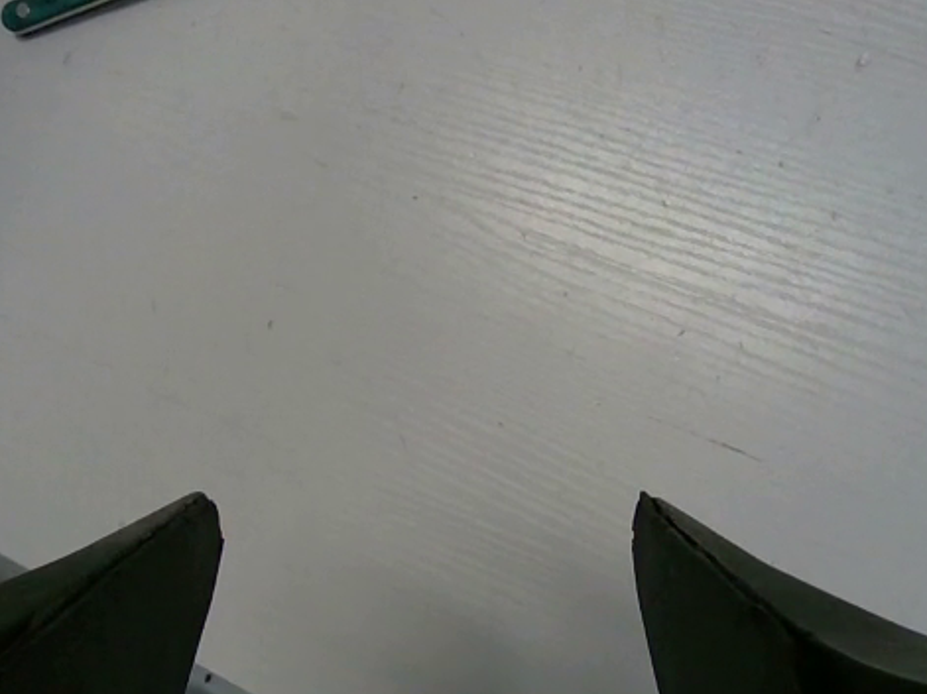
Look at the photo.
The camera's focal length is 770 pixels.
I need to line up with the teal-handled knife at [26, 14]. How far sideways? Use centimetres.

17.1 cm left or so.

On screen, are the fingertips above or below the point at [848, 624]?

The fingertips appear above the point at [848, 624] in the photo.

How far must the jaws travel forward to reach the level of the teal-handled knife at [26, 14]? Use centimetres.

Approximately 24.4 cm.

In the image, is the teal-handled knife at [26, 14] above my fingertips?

Yes.

